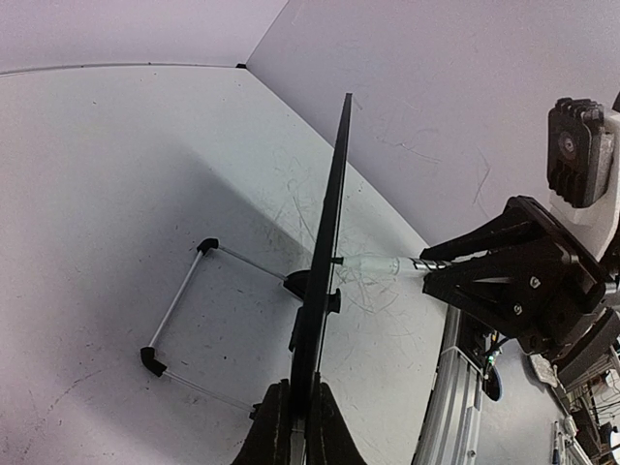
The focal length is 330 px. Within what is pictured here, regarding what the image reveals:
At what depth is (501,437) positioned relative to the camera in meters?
0.41

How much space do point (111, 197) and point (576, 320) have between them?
1.316 ft

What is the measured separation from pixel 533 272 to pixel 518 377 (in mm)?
657

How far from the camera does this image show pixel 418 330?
0.48m

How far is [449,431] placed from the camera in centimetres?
34.7

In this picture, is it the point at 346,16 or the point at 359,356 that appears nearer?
the point at 359,356

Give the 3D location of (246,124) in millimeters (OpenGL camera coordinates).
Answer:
(-101, 186, -579)

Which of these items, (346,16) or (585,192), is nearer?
(585,192)

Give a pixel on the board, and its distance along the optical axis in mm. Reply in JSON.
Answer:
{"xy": [329, 232], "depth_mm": 115}

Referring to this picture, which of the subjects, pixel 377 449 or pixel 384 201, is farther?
pixel 384 201

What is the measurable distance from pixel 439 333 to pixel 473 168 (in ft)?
1.21

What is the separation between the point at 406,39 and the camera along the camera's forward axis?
62.9cm

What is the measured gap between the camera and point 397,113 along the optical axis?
0.69 m

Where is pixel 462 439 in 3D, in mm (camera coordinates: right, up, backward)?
(219, -289, -347)

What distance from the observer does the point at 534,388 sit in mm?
600

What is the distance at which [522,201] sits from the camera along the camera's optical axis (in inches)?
7.37

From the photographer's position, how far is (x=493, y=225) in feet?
0.58

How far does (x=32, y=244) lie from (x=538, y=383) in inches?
39.96
